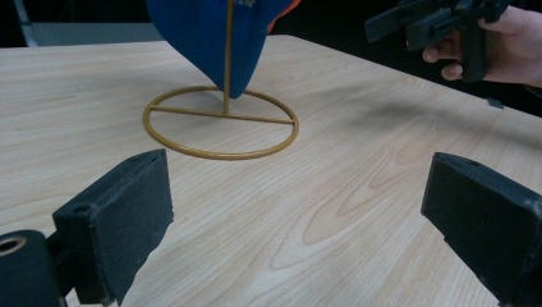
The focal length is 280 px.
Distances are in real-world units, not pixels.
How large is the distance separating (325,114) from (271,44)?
365 mm

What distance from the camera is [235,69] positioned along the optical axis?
280mm

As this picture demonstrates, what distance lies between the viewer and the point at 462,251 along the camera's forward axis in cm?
7.9

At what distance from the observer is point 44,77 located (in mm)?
322

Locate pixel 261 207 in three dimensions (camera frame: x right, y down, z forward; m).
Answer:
(-0.007, 0.037, 0.192)

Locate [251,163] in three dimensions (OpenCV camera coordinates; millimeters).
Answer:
(-17, 8, 235)

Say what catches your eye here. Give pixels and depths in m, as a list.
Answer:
- cap [211, 39]: 0.271 m

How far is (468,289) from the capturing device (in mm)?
160

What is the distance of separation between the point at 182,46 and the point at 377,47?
133.0 cm

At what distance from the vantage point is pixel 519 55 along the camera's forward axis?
1.020 ft

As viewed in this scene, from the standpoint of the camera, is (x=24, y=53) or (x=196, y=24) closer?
(x=196, y=24)

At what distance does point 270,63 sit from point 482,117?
35.2cm

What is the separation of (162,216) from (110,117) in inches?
8.79

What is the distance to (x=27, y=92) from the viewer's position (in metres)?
0.285

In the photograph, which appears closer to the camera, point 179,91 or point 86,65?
point 179,91

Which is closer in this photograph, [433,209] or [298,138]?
[433,209]

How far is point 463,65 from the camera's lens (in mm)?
330

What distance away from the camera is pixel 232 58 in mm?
272
